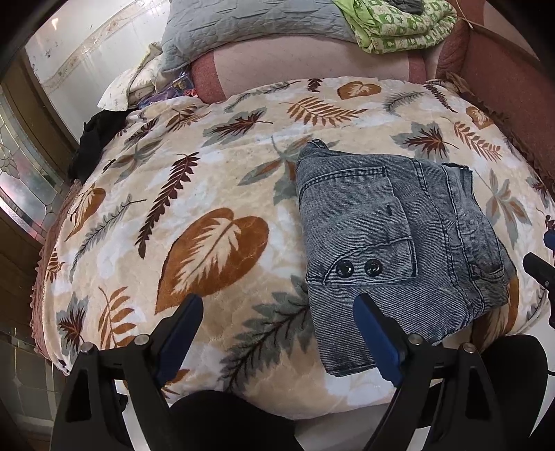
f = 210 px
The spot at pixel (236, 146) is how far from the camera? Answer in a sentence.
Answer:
From the lens, the spot at pixel (236, 146) is about 35.3 cm away.
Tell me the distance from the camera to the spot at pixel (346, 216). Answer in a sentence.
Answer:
From the look of it, the spot at pixel (346, 216) is 18.3 cm from the camera.
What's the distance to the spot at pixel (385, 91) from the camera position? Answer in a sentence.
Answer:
Relative to the camera, the spot at pixel (385, 91) sits at a depth of 41.5 cm.
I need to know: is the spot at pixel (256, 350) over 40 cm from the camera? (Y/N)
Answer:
N
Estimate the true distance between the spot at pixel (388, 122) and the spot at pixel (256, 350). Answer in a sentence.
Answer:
The 3D distance between the spot at pixel (388, 122) and the spot at pixel (256, 350) comes to 43.5 cm.
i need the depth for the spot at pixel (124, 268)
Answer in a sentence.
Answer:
In camera coordinates, the spot at pixel (124, 268) has a depth of 25.0 cm.
